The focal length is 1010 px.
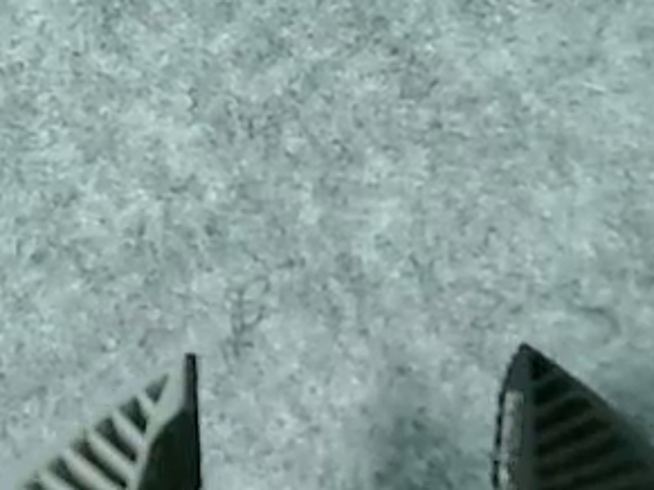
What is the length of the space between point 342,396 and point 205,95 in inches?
2.21

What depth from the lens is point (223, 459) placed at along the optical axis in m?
0.156

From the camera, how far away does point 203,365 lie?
6.31 inches

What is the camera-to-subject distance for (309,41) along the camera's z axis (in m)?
0.167

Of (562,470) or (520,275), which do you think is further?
(520,275)

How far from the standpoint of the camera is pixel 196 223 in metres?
0.166

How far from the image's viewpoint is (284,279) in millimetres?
159

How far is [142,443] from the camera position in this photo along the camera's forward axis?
107mm

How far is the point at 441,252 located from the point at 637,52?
41mm

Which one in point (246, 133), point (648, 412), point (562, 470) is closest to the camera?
point (562, 470)

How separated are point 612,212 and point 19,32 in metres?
0.111

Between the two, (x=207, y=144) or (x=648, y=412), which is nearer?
(x=648, y=412)

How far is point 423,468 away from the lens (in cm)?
14.7

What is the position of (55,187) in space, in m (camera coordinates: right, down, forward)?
(-0.047, -0.010, 0.176)

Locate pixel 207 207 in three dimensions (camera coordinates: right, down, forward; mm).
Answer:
(-20, -6, 166)

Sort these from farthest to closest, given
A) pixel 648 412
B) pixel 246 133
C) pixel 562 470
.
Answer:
pixel 246 133 → pixel 648 412 → pixel 562 470

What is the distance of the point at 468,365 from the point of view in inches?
5.81

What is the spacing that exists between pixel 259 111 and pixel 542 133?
0.046m

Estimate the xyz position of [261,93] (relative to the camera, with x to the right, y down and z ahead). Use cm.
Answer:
(-1.1, -2.5, 16.7)

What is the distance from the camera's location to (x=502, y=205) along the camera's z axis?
151 mm
